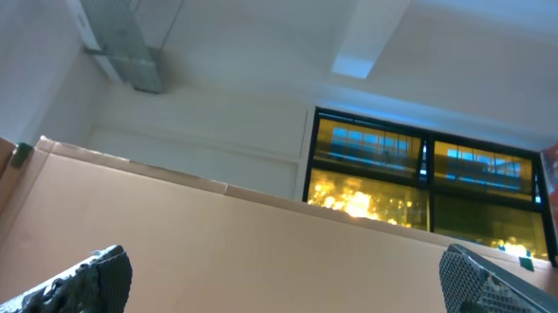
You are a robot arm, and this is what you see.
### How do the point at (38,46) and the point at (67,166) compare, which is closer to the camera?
point at (67,166)

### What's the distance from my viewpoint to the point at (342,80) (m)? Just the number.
2.53

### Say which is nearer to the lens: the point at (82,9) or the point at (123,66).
point at (82,9)

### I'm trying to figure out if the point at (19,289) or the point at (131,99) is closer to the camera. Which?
point at (19,289)

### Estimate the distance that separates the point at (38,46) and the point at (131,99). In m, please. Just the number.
0.72

